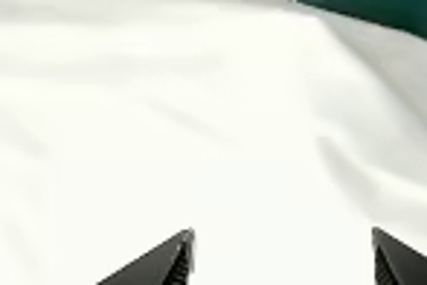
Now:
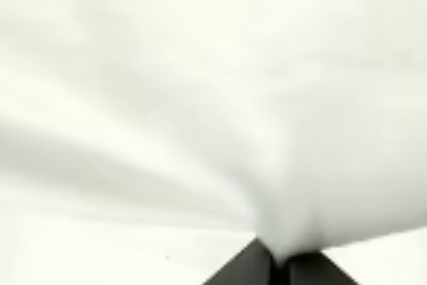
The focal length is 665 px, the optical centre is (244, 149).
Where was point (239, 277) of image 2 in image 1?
on the gripper
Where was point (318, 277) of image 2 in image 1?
on the gripper
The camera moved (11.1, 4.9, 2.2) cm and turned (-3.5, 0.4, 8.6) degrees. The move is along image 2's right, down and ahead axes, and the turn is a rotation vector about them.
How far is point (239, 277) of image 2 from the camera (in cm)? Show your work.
Match in image 1: it moves with the camera, so can't triangulate
Estimated depth ≈ 13.6 cm
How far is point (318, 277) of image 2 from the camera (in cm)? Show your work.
Match in image 1: it moves with the camera, so can't triangulate
Estimated depth ≈ 13.7 cm
